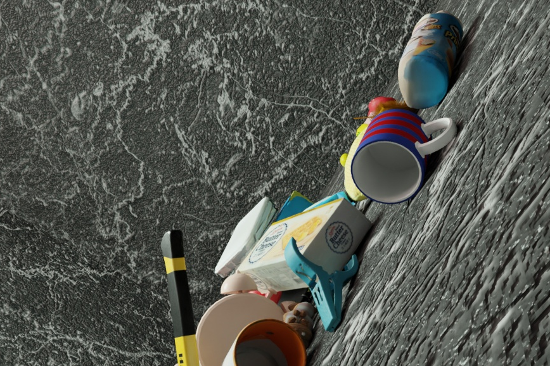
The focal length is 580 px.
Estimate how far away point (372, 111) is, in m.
1.02
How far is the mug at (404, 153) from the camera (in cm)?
60.3
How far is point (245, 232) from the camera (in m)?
0.97
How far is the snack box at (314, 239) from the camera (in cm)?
80.8
